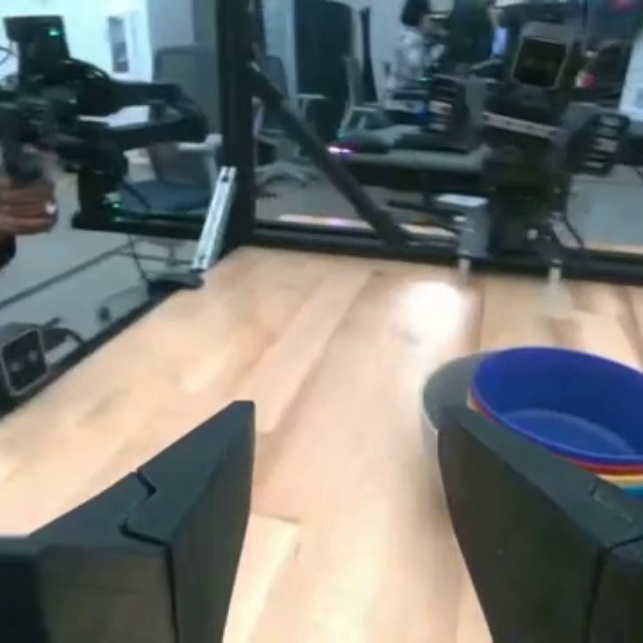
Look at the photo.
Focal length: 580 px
what's the forward distance to the dark blue bowl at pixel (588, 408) from the fingertips along the gripper's axis
[centimetres]
23 centimetres.

Where is the dark blue bowl left-right relative to the gripper fingers, and how far? [centimetres]
Right by 17 centimetres.

